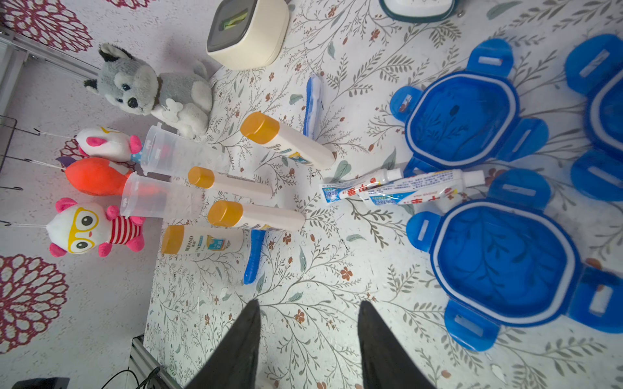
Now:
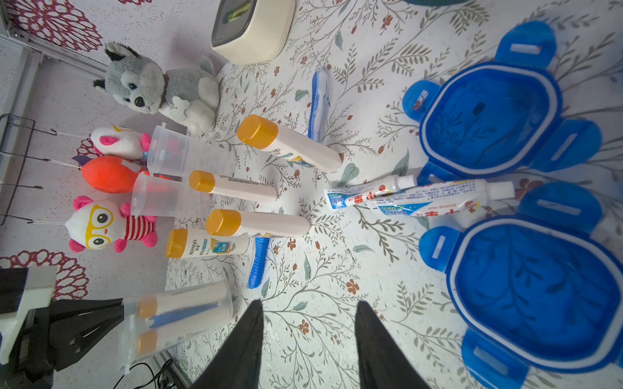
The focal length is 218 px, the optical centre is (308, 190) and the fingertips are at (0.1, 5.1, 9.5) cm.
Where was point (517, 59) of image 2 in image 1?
[484, 69]
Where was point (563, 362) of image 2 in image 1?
[526, 318]
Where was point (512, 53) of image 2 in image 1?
[480, 64]
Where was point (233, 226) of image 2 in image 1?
[235, 216]
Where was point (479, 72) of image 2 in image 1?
[454, 79]
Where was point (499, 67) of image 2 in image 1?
[470, 76]
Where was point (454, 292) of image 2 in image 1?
[437, 269]
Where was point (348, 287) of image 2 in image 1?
[341, 274]
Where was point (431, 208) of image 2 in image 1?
[416, 196]
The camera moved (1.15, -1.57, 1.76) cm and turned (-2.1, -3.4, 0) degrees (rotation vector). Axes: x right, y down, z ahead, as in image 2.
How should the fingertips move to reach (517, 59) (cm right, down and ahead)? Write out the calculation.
In image 1: (484, 69)
Lens distortion: small
Without the rotation = (484, 69) rotated by (2.1, 3.4, 0) degrees = (511, 52)
Shift in y = 52 − 59 = -7 px, too small to triangulate
Depth ≈ 16.0 cm
Right of the camera ≈ 15.4 cm
Down from the camera ≈ -9.0 cm
From the fingertips = (right, down, depth) − fingertips = (15.4, -9.0, 16.0) − (0.1, 5.1, 9.5) = (15.3, -14.1, 6.5) cm
Would closing now pinch that exact spot? no
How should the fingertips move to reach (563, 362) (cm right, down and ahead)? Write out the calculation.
In image 1: (526, 318)
Lens distortion: small
Without the rotation = (526, 318) rotated by (2.1, 3.4, 0) degrees = (548, 315)
Shift in y = 315 − 362 = -47 px
Pixels from centre = 315 − 190 = 125 px
Depth = (focal length × move down − pixels from centre × move ahead) / shift = (218 × (-1.57) − 125 × 1.76) / (-47) = (-342.26 − 220) / (-47) = -562.26 / (-47) = 12.0 cm
Right of the camera ≈ 14.1 cm
Down from the camera ≈ 8.9 cm
From the fingertips = (right, down, depth) − fingertips = (14.1, 8.9, 12.0) − (0.1, 5.1, 9.5) = (14.0, 3.8, 2.5) cm
Would closing now pinch that exact spot? no
